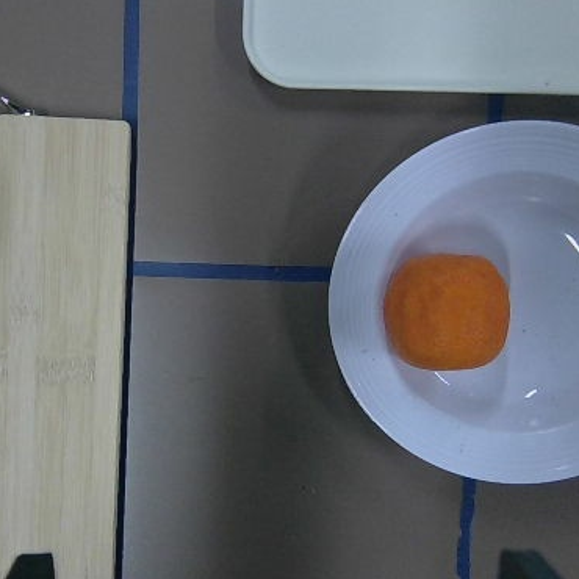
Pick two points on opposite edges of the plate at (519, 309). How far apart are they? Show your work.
Real span ≈ 23.2 cm
Edges: (519, 121), (519, 484)
Span in pixels = 484 - 121 = 363 px
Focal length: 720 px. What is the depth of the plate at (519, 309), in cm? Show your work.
Distance from the camera = focal length × real span / span in pixels = 720 × 23.2 / 363 = 46.0 cm
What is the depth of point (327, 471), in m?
0.496
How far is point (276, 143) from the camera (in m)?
0.477
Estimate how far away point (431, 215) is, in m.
0.456
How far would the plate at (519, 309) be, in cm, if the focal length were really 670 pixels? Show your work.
Distance from the camera = focal length × real span / span in pixels = 670 × 23.2 / 363 = 42.8 cm
